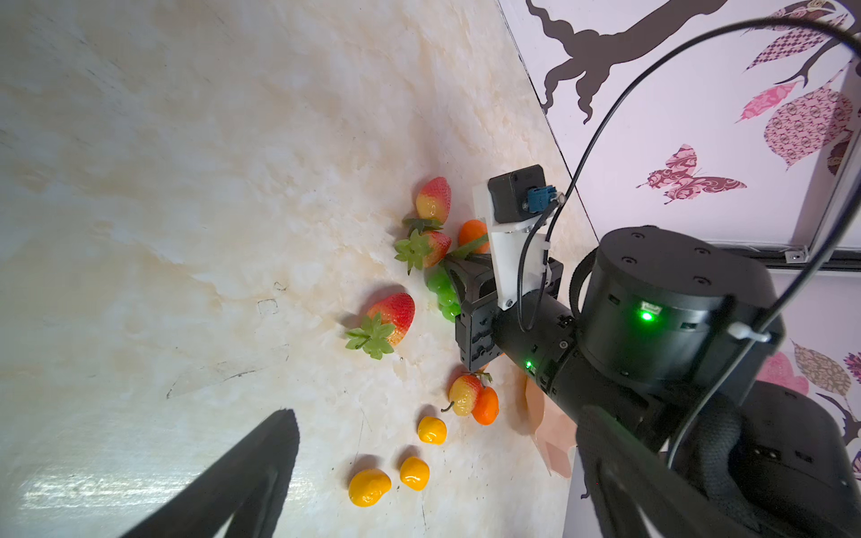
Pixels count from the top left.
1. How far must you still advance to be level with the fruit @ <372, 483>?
~3.4in
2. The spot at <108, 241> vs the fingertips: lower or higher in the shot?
Higher
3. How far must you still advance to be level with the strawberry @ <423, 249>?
~7.5in
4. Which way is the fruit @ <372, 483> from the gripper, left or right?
Left
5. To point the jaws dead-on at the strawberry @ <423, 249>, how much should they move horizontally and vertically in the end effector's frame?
Left 0.4in, then down 1.2in
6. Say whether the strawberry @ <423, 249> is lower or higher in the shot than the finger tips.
Higher
